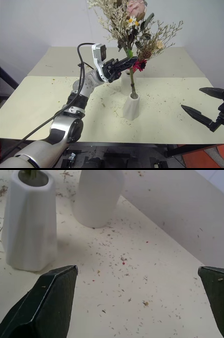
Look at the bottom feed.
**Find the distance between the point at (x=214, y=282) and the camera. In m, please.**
That's 0.088 meters.

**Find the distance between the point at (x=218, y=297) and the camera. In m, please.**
That's 0.084 meters.

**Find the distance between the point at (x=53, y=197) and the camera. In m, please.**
That's 0.224 meters.

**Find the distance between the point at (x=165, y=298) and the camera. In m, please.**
That's 0.366 meters.

